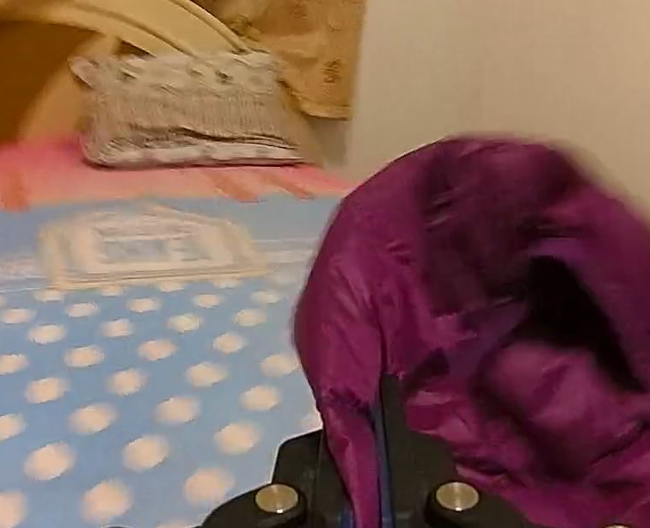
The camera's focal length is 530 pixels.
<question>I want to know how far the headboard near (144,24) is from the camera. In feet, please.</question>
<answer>4.2ft.</answer>
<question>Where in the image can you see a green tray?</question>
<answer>I don't see a green tray.</answer>
